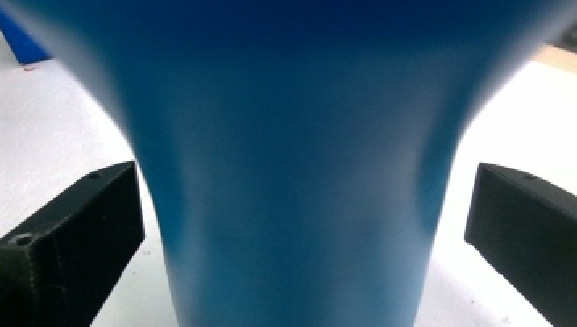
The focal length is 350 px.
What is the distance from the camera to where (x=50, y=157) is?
0.216 meters

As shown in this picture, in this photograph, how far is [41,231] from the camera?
60 mm

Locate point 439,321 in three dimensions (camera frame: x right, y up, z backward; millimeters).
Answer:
(60, -63, -144)

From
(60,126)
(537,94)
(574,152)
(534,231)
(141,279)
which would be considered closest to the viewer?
(534,231)

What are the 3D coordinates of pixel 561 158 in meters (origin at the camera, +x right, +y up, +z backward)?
(0.162, 0.003, -0.215)

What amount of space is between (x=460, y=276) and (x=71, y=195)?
15.5 cm

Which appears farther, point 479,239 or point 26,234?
point 479,239

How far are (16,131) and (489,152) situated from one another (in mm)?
316

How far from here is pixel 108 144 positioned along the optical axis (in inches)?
8.91

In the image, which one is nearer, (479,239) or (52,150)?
(479,239)

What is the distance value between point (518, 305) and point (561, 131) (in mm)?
143

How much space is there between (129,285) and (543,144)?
0.250 meters

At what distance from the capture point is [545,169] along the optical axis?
20.8cm

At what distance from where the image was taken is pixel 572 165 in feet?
0.693

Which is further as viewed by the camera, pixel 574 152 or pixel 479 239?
pixel 574 152

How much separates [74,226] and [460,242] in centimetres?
16.4

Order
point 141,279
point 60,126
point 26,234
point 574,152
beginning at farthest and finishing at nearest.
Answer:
point 60,126
point 574,152
point 141,279
point 26,234

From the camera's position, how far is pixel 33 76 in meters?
0.296

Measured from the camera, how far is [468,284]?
15.6cm

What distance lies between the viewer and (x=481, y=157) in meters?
0.216

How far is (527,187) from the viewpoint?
0.082m

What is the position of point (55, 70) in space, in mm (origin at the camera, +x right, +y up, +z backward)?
(-212, 85, -304)

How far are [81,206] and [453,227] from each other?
0.166 metres
